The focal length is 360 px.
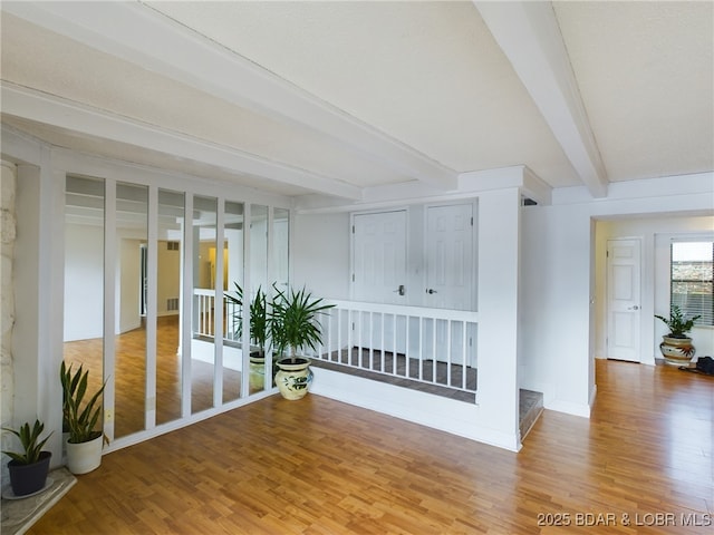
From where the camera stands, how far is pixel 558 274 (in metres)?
3.92

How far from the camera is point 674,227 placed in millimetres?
5535

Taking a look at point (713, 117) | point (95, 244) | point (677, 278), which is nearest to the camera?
point (713, 117)

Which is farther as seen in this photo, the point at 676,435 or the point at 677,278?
the point at 677,278

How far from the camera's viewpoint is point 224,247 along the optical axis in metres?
3.86

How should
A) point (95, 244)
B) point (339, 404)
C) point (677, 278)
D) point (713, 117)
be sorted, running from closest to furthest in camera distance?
point (713, 117), point (95, 244), point (339, 404), point (677, 278)

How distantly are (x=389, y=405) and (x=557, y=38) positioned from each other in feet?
11.0

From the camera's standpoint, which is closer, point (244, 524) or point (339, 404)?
point (244, 524)

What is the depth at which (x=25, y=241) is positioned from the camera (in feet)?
8.30

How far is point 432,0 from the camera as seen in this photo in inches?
44.7

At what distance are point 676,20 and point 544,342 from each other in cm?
338

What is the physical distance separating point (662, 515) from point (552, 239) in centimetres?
252

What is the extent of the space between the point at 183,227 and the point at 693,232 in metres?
6.91

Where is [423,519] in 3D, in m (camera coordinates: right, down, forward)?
(0.39, 1.50, 2.17)

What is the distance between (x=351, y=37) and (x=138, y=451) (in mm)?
3323

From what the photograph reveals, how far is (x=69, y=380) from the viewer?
2609 millimetres

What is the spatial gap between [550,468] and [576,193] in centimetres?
264

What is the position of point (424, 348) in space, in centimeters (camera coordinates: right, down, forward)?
(87, 104, 469)

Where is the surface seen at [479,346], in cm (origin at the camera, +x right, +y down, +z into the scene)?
(111, 71, 331)

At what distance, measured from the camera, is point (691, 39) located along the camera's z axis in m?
1.33

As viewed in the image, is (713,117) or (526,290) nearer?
(713,117)

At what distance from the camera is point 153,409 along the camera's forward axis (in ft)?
10.6

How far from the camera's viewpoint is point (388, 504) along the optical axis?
2.31 m
